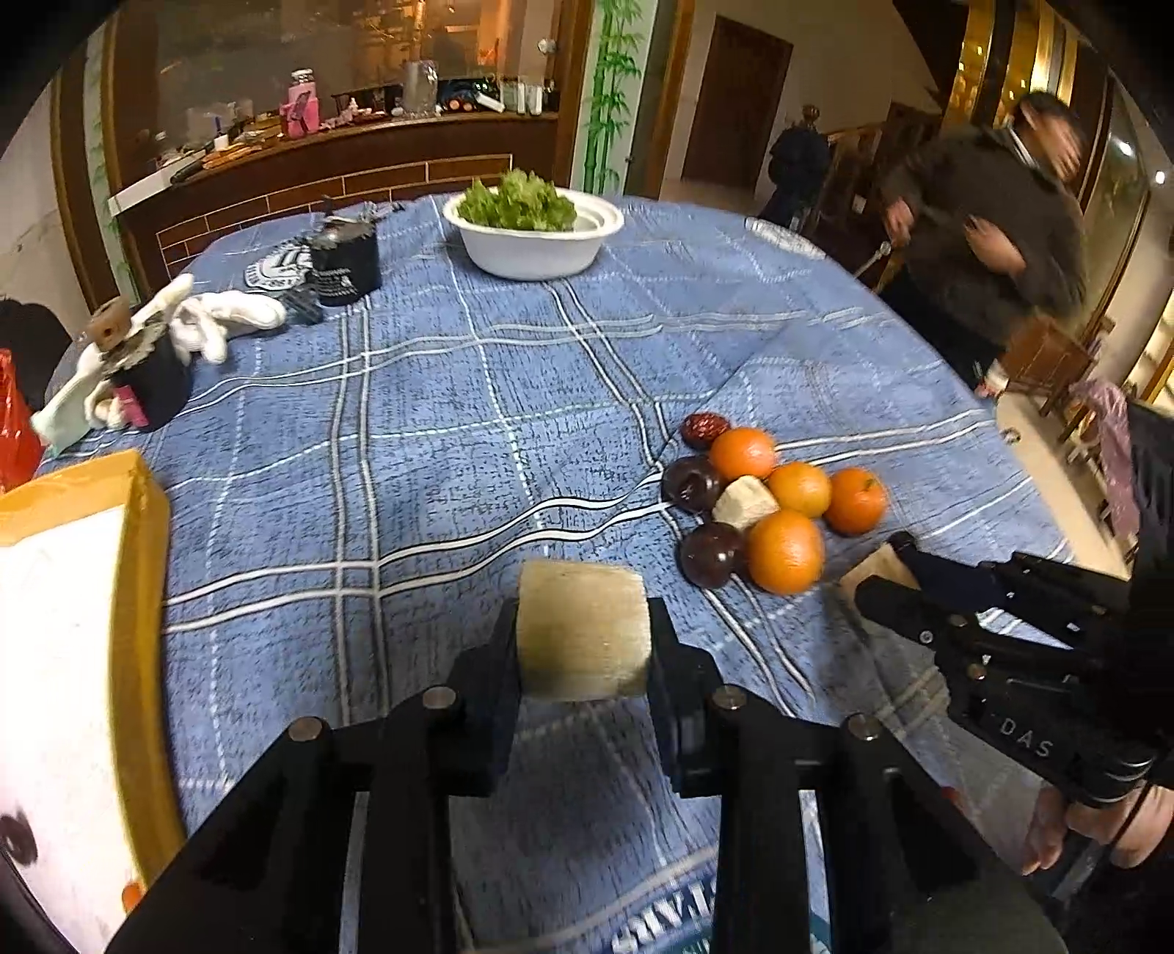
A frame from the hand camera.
Question: in camera coordinates (x right, y down, z forward), what is the position of the pale beige fruit chunk? use mm.
Answer: (0, 31, 98)

Question: Please provide the camera-relative position of the red date as an (x, y, z) triple in mm, using the convention x right, y down, z forward.
Answer: (60, -33, 220)

